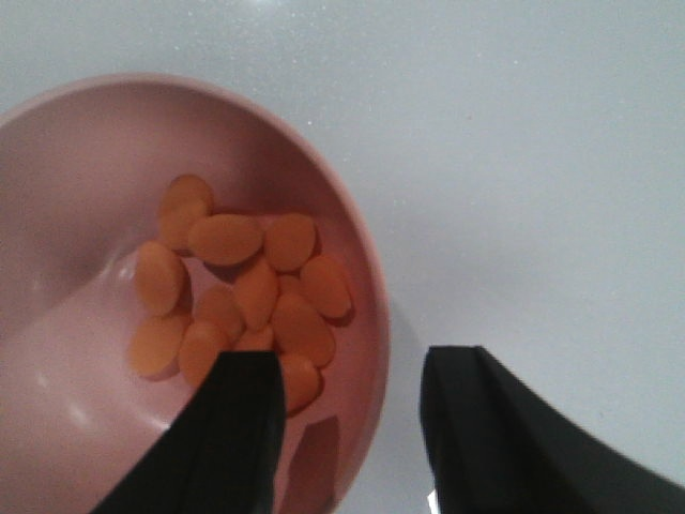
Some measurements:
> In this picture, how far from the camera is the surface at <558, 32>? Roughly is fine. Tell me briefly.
The depth is 19cm.
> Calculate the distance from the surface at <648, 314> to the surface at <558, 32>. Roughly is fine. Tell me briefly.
Straight line: 10cm.
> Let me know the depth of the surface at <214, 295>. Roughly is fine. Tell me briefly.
Close to 17cm.
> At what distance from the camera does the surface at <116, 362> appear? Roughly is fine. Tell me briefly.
18cm.
